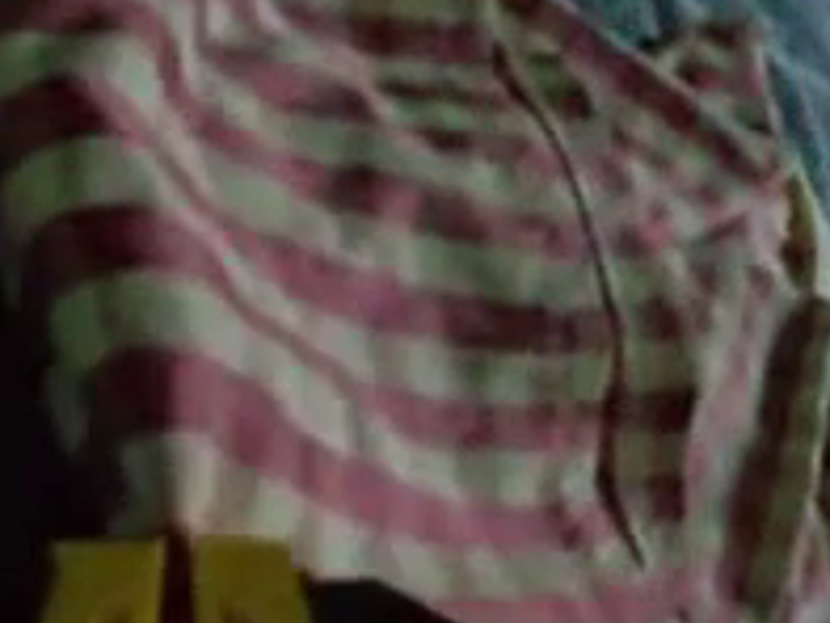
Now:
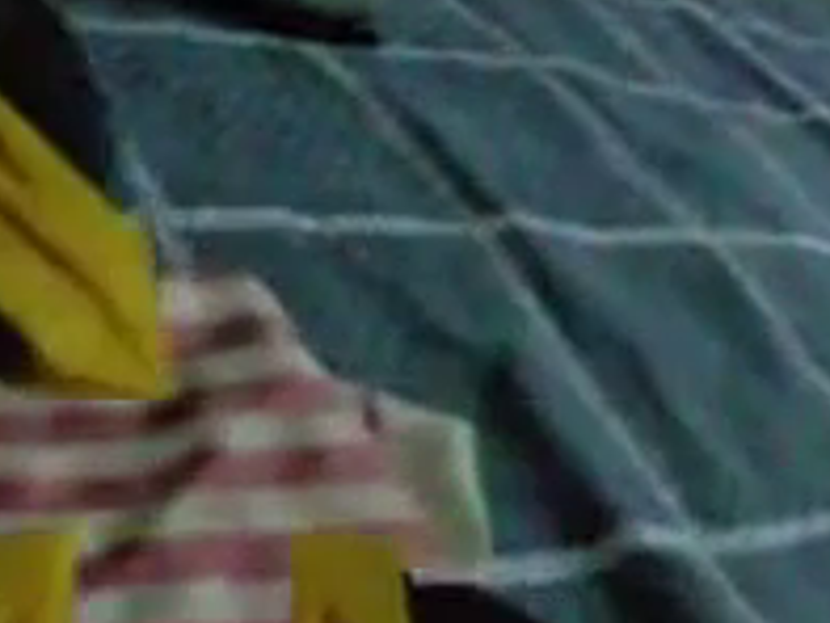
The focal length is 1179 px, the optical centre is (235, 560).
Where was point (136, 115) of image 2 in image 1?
out of view
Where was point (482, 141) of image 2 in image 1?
out of view
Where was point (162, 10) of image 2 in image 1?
out of view
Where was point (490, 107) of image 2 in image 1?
out of view
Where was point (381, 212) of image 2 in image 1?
out of view
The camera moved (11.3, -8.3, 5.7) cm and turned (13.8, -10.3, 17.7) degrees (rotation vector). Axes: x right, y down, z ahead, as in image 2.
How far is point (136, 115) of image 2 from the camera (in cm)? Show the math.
Same point in image 1: out of view, so can't triangulate
Depth ≈ 50.0 cm
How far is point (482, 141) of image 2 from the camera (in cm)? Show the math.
Same point in image 1: out of view, so can't triangulate
Depth ≈ 58.2 cm
